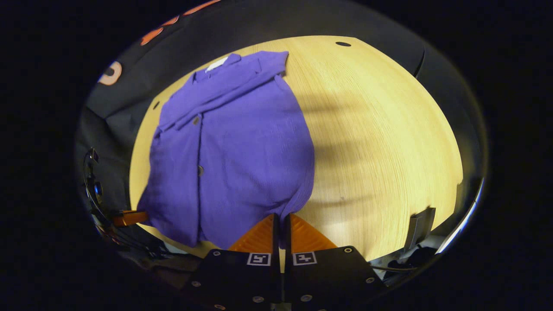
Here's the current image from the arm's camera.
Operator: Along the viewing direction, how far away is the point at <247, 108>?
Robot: 22.9cm
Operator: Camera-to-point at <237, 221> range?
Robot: 17.0cm
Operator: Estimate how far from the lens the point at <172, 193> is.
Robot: 21.0cm
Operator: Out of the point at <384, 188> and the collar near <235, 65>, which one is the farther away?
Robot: The collar near <235, 65>
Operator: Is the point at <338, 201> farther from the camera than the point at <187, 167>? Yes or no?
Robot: No
